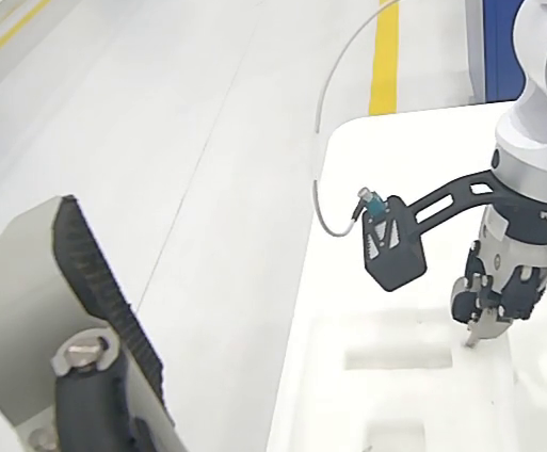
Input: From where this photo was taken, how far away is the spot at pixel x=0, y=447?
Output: The camera is 1.4 m from the spot at pixel x=0, y=447.
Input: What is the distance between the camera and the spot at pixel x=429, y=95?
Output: Estimated at 1.8 m.
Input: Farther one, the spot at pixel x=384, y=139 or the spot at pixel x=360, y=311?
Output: The spot at pixel x=384, y=139 is deeper.
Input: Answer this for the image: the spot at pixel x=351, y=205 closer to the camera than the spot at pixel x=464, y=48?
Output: yes
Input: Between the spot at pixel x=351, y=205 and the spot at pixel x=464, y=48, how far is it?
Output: Approximately 1.6 m.
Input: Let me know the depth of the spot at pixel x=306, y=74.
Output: 2.1 m or so.
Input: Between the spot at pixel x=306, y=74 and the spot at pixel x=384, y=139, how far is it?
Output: Somewhere around 1.5 m.
